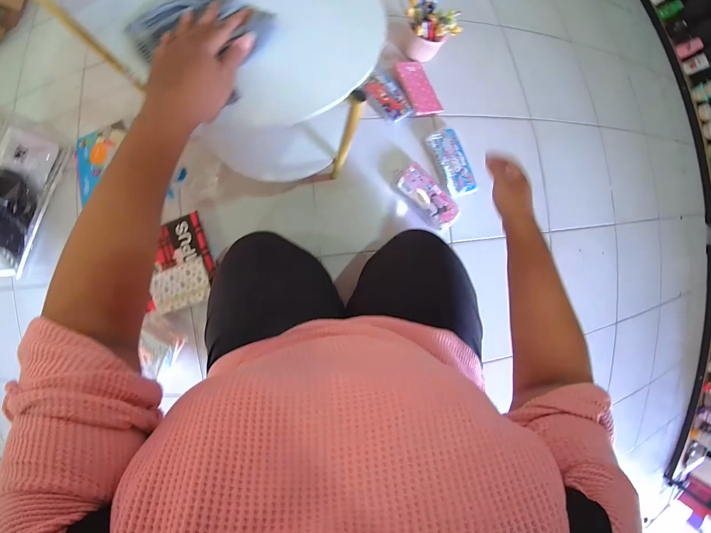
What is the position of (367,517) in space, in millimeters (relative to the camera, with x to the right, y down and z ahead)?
(14, 149, 170)

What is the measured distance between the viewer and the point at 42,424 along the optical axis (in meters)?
0.15

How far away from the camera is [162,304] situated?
2.202 feet

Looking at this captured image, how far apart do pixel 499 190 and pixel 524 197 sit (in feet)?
0.12

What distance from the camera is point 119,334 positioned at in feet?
0.86

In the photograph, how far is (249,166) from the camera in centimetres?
64.4

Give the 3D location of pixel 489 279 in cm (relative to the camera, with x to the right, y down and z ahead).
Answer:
(33.3, 3.3, 82.2)

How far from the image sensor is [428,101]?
2.442ft

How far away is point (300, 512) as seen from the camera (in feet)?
0.56

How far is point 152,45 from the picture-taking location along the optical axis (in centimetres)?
29.3

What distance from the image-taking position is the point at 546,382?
0.38 m

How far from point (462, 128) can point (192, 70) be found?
69.8 cm

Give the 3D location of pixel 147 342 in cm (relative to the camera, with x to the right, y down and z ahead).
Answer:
(-44.5, 17.2, 65.7)

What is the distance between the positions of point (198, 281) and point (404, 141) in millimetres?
544

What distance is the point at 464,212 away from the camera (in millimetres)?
790

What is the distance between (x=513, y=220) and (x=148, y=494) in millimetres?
488

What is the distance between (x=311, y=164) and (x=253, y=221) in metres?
0.19
